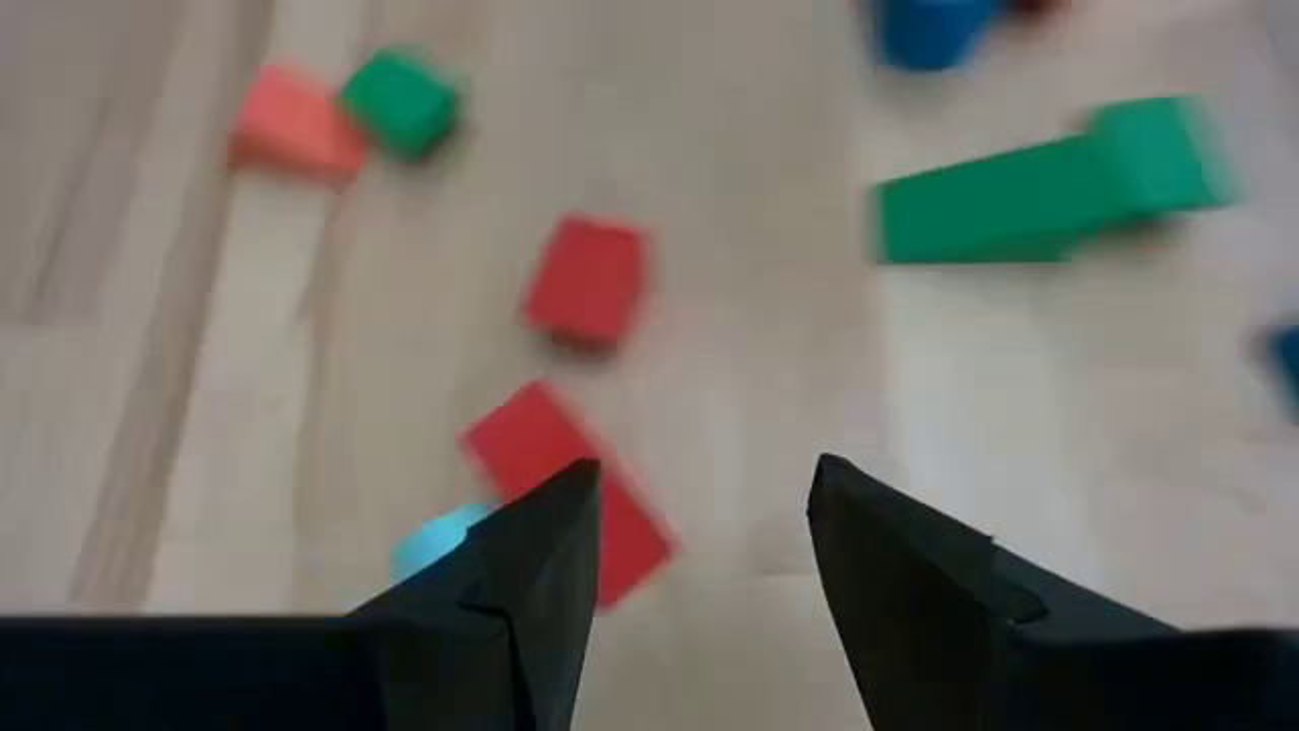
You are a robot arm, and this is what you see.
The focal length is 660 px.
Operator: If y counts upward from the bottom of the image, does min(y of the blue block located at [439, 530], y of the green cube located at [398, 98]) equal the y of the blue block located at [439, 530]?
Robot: yes
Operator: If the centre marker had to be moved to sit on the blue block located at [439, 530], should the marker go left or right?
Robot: left
